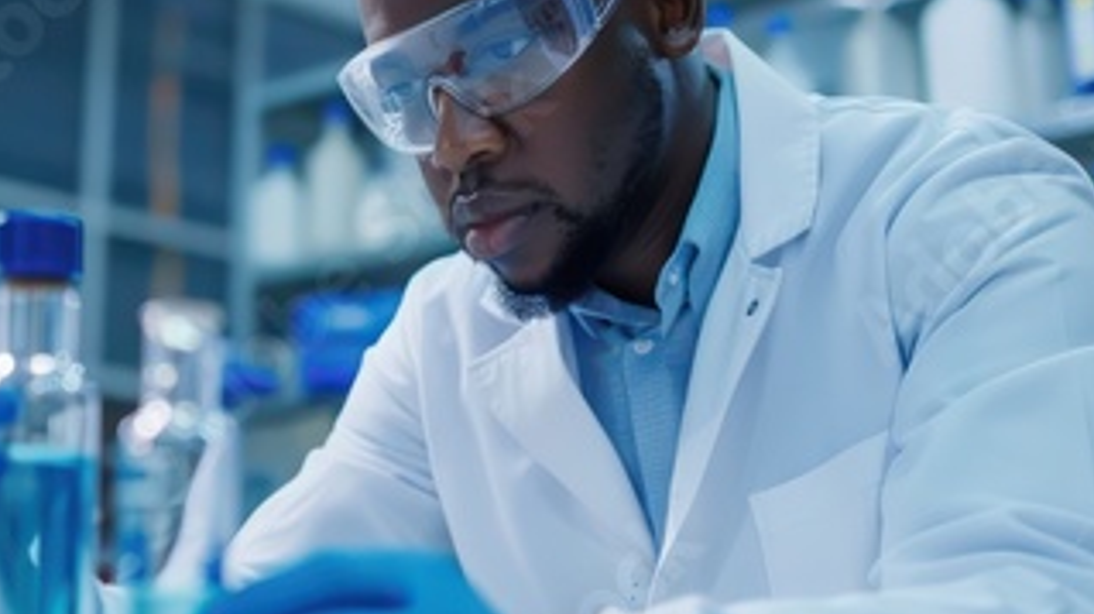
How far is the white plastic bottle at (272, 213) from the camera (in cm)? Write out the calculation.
Endpoints: (276, 144), (276, 266)
Real size ≈ 25.9 cm
Size in the image = 266 - 144 = 122 px
Focal length ≈ 1610 px
Distance from the camera = focal length * real size / size in the image = 1610 * 25.9 / 122 = 341.8 cm
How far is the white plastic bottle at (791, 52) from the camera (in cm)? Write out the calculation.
Endpoints: (776, 13), (807, 91)
Real size ≈ 14.3 cm
Size in the image = sqrt((807 - 776)^2 + (91 - 13)^2) = 84 px
Distance from the camera = focal length * real size / size in the image = 1610 * 14.3 / 84 = 274.1 cm
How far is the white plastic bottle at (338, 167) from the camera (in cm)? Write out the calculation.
Endpoints: (334, 100), (334, 252)
Real size ≈ 31.4 cm
Size in the image = 252 - 100 = 152 px
Distance from the camera = focal length * real size / size in the image = 1610 * 31.4 / 152 = 332.6 cm
